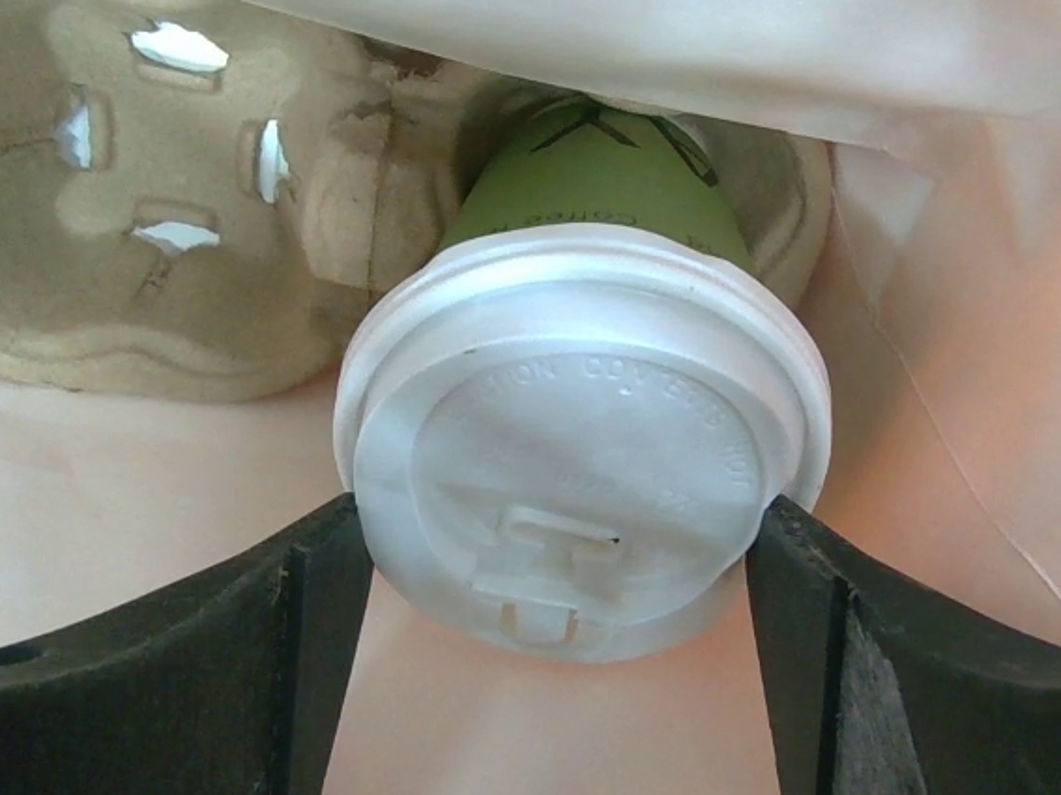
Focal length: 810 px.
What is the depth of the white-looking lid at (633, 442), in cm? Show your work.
True size ≈ 8.0 cm
Endpoints: (335, 442), (829, 442)
Size in the image = 829 - 335 = 494 px
Distance = focal length * true size / size in the image = 810 * 8.0 / 494 = 13.1 cm
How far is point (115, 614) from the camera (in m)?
0.09
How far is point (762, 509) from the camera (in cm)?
13.1
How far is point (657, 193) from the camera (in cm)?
14.1
